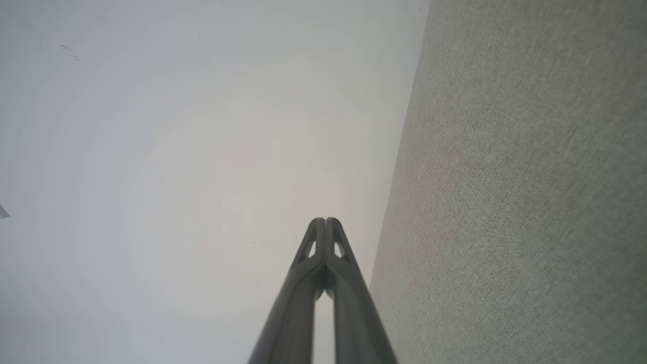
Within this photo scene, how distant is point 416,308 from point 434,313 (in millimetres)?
51

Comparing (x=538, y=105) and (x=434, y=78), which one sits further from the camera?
(x=434, y=78)

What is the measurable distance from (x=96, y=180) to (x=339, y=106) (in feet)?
1.764

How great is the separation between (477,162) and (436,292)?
0.146 meters

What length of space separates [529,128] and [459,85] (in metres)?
0.096

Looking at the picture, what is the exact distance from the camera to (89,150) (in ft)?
1.571

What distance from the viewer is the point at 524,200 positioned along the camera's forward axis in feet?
0.485

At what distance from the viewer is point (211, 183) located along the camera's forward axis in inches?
21.65

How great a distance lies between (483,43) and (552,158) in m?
0.110

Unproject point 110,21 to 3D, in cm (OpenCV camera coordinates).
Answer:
(-34.8, -26.7, 38.8)

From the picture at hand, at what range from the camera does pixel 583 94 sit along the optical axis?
0.112m

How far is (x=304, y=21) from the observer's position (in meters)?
0.440

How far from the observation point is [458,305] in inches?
8.51

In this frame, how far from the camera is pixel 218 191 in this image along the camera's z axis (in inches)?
22.01

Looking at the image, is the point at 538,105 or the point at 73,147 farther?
the point at 73,147

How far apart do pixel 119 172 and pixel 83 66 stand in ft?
0.676

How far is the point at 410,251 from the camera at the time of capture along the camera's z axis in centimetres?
33.3

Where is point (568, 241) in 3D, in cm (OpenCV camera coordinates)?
(12.7, 3.0, 12.1)

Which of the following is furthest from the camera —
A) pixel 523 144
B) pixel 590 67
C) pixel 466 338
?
pixel 466 338

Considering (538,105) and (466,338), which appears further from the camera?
(466,338)

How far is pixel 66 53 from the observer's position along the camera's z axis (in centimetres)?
39.7

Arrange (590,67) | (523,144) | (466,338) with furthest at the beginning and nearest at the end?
(466,338) > (523,144) > (590,67)

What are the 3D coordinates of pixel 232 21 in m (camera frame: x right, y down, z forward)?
(-0.155, -0.284, 0.426)
